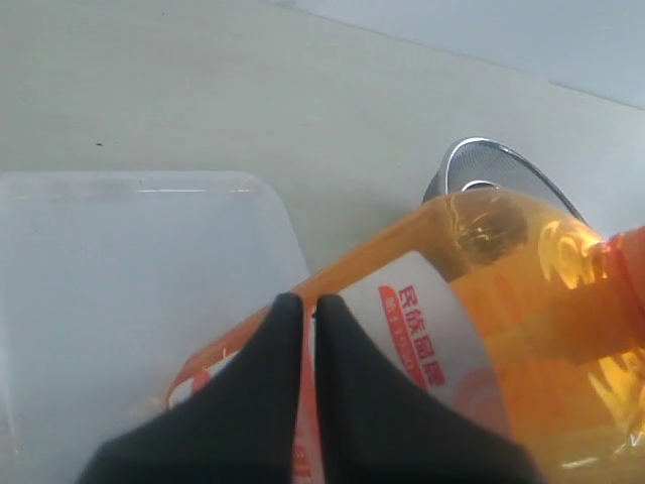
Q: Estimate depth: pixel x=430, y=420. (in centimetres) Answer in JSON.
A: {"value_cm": 7.1}
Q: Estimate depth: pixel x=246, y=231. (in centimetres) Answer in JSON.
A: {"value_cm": 34.1}
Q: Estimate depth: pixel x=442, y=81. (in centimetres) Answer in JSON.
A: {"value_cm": 63.5}
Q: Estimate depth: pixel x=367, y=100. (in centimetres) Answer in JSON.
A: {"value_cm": 51.4}
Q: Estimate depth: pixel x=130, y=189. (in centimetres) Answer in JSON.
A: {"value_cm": 30.9}
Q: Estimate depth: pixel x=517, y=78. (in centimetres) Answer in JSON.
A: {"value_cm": 78.2}
